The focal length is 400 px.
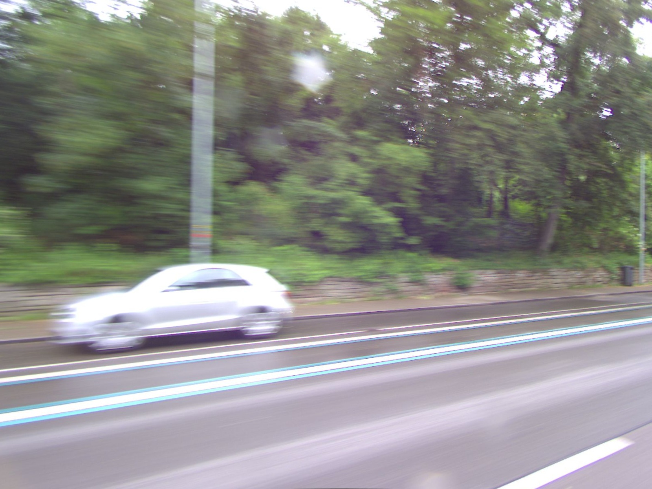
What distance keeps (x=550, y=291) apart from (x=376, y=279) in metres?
7.93

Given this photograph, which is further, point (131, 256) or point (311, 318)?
point (131, 256)

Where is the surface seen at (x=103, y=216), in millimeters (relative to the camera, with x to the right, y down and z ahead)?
(-7269, -891, 13526)

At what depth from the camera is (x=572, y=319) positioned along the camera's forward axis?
9551 mm

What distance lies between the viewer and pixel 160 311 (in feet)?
23.2

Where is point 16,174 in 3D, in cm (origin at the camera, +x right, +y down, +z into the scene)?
(-995, -216, 1343)

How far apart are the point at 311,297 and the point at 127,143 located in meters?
6.97

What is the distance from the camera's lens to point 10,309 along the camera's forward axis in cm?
918

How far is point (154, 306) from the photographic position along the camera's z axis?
23.0 feet

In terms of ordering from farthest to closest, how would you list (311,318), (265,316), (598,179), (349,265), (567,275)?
(598,179), (567,275), (349,265), (311,318), (265,316)

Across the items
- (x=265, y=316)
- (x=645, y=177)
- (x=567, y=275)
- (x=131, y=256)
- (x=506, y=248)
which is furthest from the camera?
(x=645, y=177)

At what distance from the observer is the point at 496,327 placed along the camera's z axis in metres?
8.58

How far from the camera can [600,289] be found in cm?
1693

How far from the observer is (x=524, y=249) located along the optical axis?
21.0 meters

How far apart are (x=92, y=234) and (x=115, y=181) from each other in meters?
2.49

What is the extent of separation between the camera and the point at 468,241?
17.1 metres

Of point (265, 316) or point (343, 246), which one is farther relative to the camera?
point (343, 246)

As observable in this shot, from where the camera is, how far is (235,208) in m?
16.6

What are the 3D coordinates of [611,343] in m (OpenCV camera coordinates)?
(4.96, 1.64, 6.72)

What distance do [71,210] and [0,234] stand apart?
5.47ft

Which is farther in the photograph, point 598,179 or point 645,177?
point 645,177

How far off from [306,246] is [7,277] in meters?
8.93

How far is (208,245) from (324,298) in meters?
3.86
